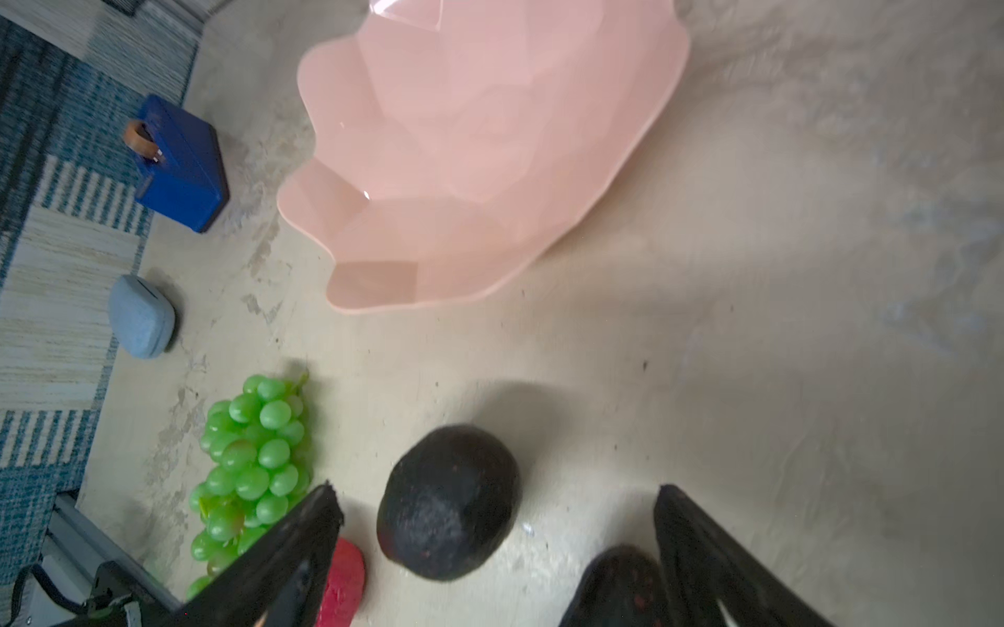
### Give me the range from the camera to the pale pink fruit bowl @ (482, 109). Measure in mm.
254 mm

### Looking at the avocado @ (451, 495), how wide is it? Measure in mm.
58 mm

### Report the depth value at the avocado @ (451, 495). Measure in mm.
148 mm

